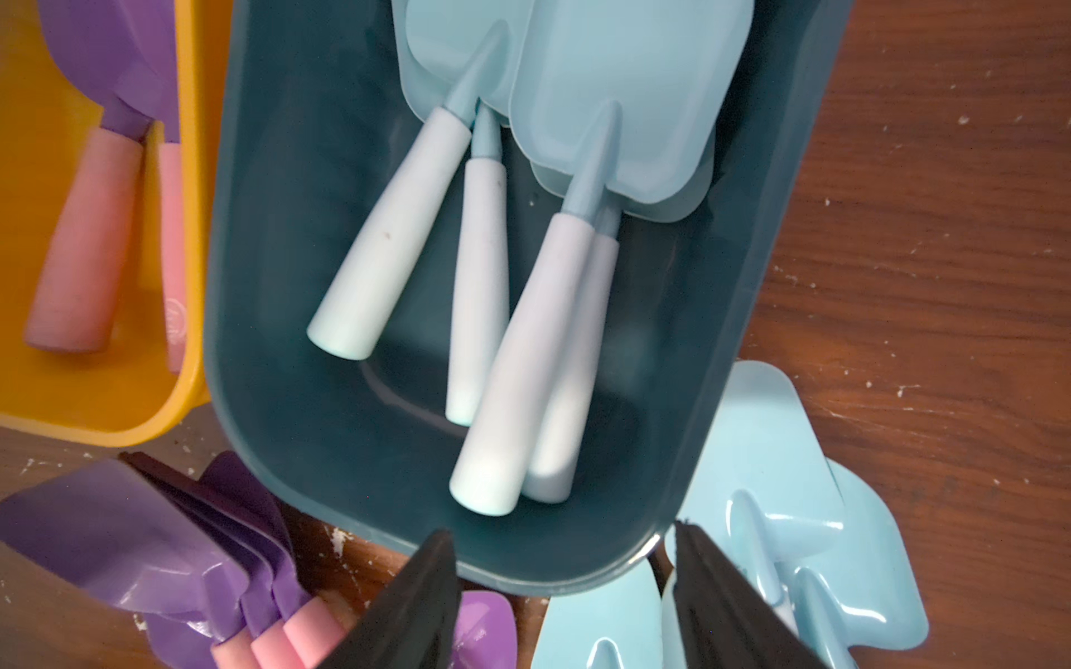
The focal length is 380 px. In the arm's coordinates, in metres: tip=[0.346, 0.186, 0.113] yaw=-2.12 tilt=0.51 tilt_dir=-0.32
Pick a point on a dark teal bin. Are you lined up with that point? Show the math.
Dark teal bin: pixel (301, 232)
Where the gripper would land: (572, 476)
Offset right in the image ≈ -0.110 m
Offset up in the image ≈ 0.092 m
Image right, in the arm's axes = (cos(yaw), sin(yaw)) = (cos(-2.12), sin(-2.12)) = (-0.522, -0.853)
Image up, in the arm's axes = (-sin(yaw), cos(yaw)) = (0.853, -0.522)
Move = offset right × image right + offset up × image up = -0.110 × (-0.522, -0.853) + 0.092 × (0.853, -0.522) = (0.136, 0.046) m
New position = tip + move = (0.346, 0.186) + (0.136, 0.046) = (0.482, 0.232) m
Length of the move = √(0.136² + 0.046²) = 0.144 m
Lined up (within 0.02 m)? 0.144 ≥ 0.02, so no
